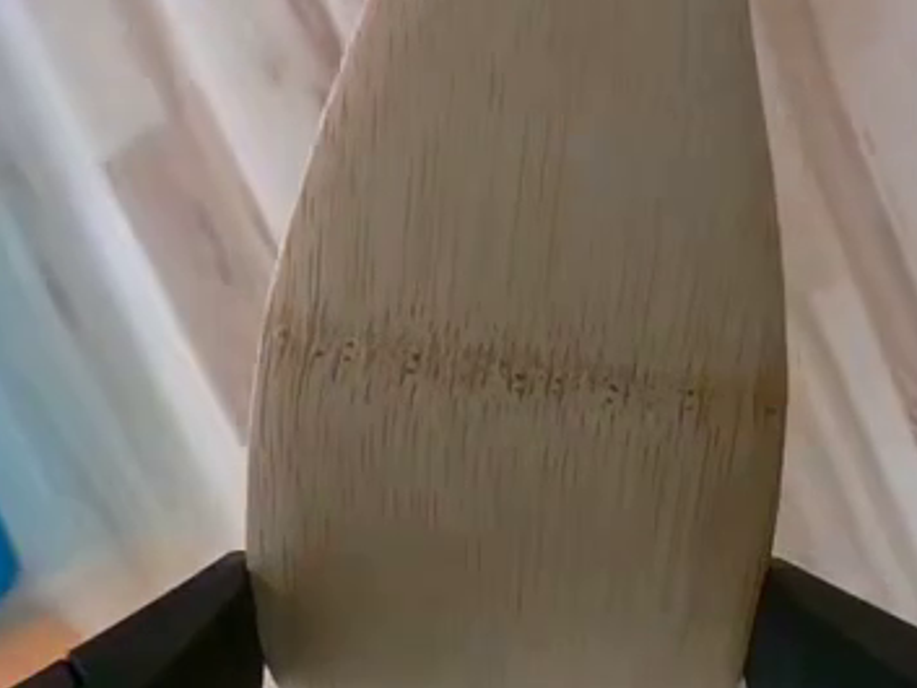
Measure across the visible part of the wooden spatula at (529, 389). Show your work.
Actual span ~ 5.7 cm
Endpoints: (258, 389), (783, 389)
Span in pixels = 783 - 258 = 525 px
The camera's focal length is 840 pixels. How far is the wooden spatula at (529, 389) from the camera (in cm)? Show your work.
Distance = focal length * actual span / span in pixels = 840 * 5.7 / 525 = 9.1 cm
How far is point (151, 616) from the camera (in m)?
0.087
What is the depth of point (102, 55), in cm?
24.4
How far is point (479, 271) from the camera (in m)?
0.088
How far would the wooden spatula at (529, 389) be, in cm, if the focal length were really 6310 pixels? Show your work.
Distance = focal length * actual span / span in pixels = 6310 * 5.7 / 525 = 68.5 cm
